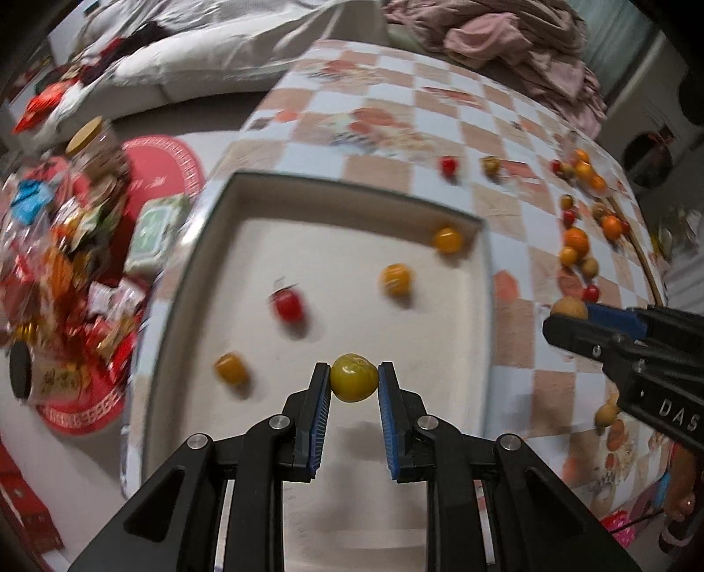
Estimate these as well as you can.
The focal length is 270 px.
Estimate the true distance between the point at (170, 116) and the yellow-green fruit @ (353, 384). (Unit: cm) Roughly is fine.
170 cm

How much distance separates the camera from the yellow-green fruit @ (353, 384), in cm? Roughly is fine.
11 cm

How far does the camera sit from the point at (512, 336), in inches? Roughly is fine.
8 in

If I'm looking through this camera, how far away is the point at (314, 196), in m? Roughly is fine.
0.21 m

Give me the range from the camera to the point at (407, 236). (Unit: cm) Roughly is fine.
22 cm

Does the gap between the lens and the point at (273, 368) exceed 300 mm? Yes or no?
No

